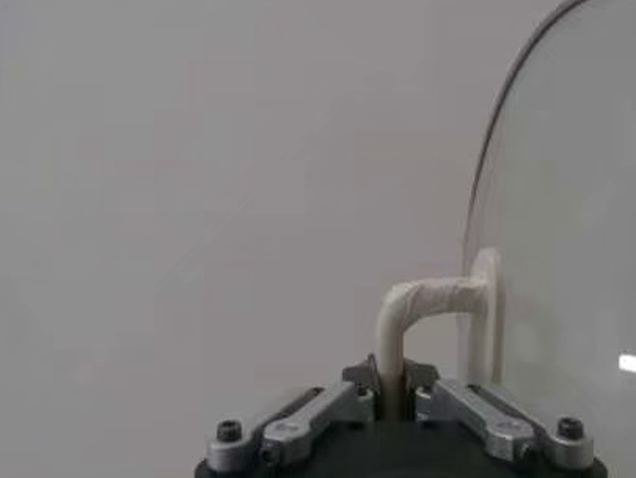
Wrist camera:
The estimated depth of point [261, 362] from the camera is 61.7 cm.
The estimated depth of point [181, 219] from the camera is 66.1 cm.
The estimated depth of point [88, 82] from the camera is 71.1 cm.
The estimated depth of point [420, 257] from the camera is 58.1 cm.
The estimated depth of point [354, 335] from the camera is 59.4 cm.
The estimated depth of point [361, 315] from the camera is 59.3 cm.
